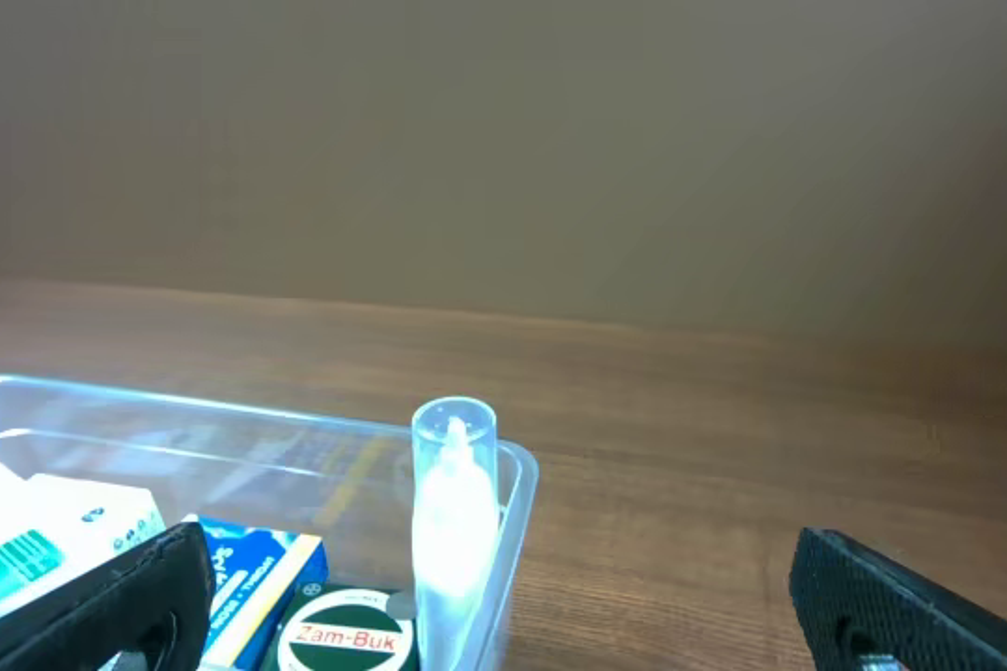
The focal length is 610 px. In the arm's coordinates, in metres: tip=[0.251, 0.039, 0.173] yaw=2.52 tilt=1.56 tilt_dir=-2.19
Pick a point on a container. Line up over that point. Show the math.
Container: at (293, 472)
Spot straight below the gripper: below the image
Gap right in the image ≈ -0.116 m
Gap up in the image ≈ 0.177 m
Image right, in the arm's axes = (cos(yaw), sin(yaw)) = (cos(2.52), sin(2.52)) = (-0.813, 0.582)
Image up, in the arm's axes = (-sin(yaw), cos(yaw)) = (-0.582, -0.813)
Move = gap right × image right + gap up × image up = -0.116 × (-0.813, 0.582) + 0.177 × (-0.582, -0.813) = (-0.009, -0.211) m
Goal = tip + move = (0.251, 0.039) + (-0.009, -0.211) = (0.242, -0.172) m
Distance to move = √((-0.009)² + (-0.211)²) = 0.211 m
Lined up already (within 0.02 m)? 0.211 ≥ 0.02, so no
